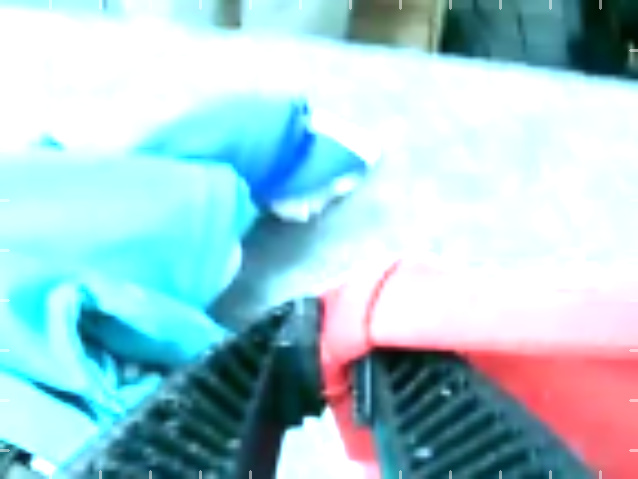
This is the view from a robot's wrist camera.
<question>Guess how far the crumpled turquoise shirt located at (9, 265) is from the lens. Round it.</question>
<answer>36 cm.</answer>
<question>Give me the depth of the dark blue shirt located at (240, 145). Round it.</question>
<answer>44 cm.</answer>
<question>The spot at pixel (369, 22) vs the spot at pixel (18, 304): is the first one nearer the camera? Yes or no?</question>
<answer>No.</answer>
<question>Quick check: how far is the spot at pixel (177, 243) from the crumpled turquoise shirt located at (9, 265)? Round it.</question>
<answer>8 cm.</answer>
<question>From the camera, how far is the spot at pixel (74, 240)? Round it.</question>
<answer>39 cm.</answer>
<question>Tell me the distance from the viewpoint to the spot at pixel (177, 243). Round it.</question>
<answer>41 cm.</answer>
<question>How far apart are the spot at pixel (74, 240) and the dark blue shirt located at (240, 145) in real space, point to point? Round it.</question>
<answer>11 cm.</answer>
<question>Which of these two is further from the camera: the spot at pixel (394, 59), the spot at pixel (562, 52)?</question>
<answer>The spot at pixel (562, 52).</answer>
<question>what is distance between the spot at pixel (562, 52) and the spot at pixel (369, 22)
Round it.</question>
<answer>45 cm.</answer>
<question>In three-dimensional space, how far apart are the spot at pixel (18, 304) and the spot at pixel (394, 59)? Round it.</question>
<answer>33 cm.</answer>
